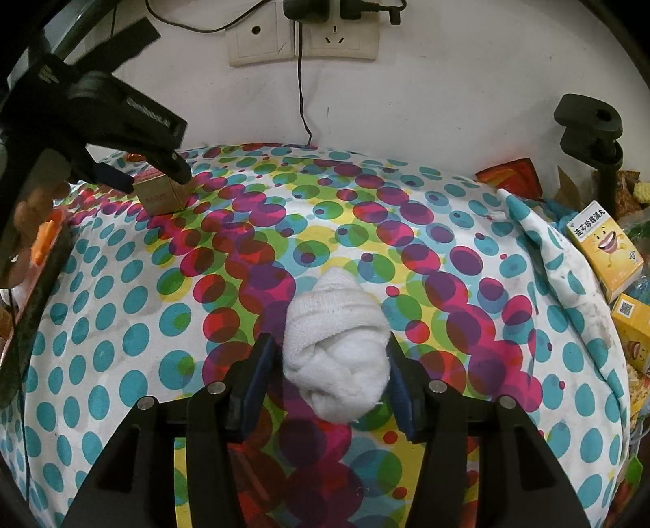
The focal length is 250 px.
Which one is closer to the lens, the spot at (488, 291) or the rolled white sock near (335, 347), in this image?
The rolled white sock near (335, 347)

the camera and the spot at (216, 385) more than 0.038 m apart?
Yep

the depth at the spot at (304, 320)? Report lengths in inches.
Roughly 3.8 in

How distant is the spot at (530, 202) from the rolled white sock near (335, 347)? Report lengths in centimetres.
Roughly 29.5 cm

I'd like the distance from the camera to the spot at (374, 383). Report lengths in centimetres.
Roughly 8.4 cm

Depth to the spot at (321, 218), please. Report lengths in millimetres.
Roughly 191 mm

